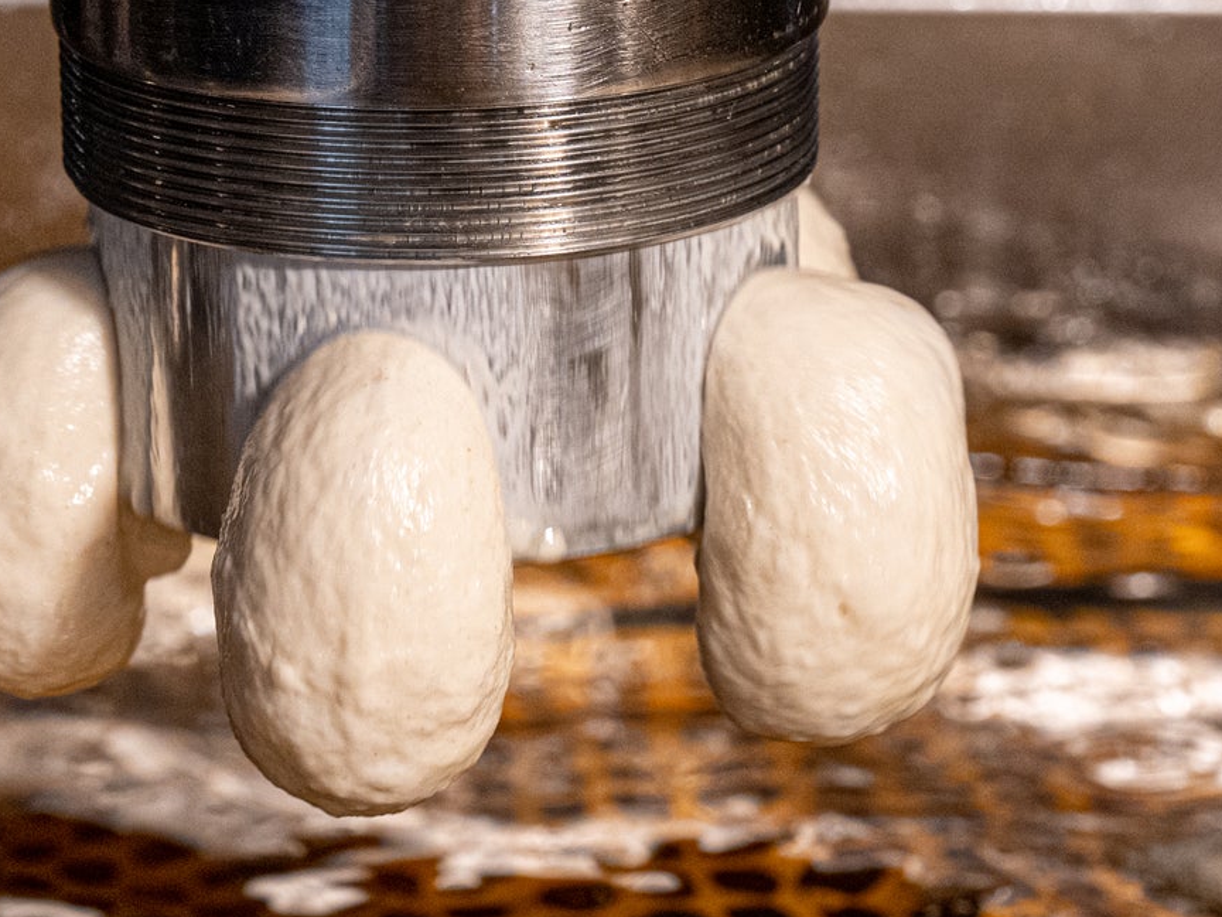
1. real length of the raw dough ball at (x=365, y=580)? Tell me briefly.
Around 5 cm long.
2. What's the distance to the raw dough ball at (x=365, y=580) from the camera position? Tell me briefly.
Close to 46 cm.
3. How wide does the hand have to open to take the raw dough ball at (x=365, y=580)? Tell me briefly.
3 cm wide.
